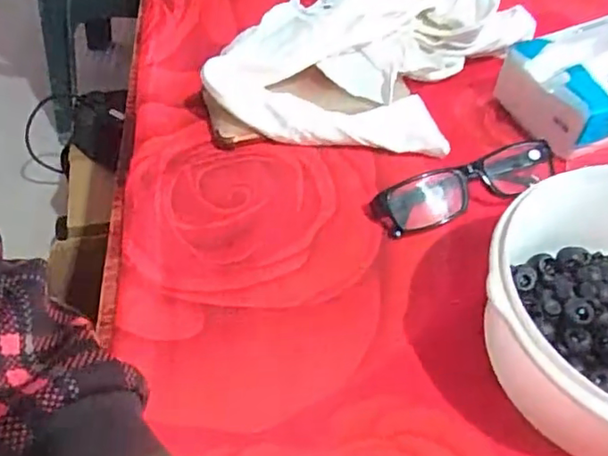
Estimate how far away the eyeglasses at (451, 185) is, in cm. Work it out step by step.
Opposite edges: (371, 217), (553, 157)
True span ≈ 13.3 cm
Apparent span = √((553 - 371)² + (217 - 157)²) = 192 px
Focal length ≈ 600 px
Depth = focal length · true span / apparent span = 600 · 13.3 / 192 = 41.6 cm
